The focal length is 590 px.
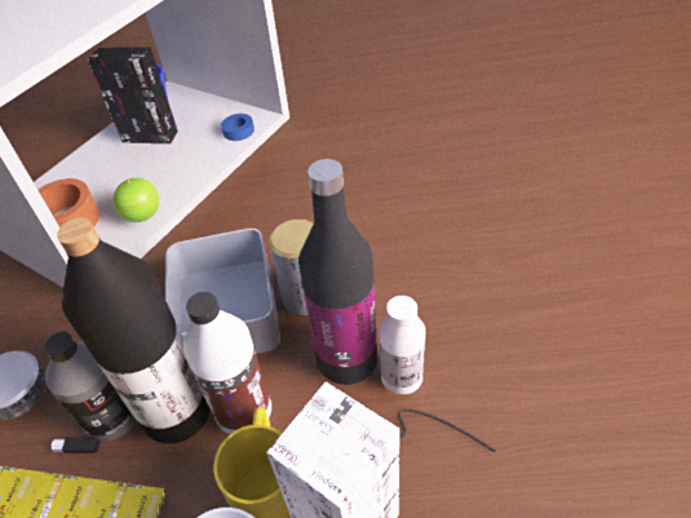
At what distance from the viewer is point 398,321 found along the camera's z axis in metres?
0.615

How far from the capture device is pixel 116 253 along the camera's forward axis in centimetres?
50.8

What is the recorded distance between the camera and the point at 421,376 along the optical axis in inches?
27.74

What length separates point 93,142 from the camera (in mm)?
1067

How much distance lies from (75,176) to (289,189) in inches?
15.23

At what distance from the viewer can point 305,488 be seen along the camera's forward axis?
46.1 cm

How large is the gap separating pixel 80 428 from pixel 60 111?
2.478 feet

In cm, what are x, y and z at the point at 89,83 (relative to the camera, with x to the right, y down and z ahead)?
(-55.8, -38.5, 124.7)

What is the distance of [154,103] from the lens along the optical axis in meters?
0.981

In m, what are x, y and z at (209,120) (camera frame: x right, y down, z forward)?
(-0.253, -0.258, 1.085)

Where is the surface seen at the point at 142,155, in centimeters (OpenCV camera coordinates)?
(-36.2, -18.5, 102.8)

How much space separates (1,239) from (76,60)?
0.640 metres

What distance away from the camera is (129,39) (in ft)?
4.490

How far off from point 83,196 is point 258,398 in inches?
18.32

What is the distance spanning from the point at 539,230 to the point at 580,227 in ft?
0.181

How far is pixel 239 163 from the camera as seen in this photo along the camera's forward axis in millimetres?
1015

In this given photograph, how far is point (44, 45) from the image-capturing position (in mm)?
655

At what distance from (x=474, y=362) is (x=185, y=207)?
501 millimetres
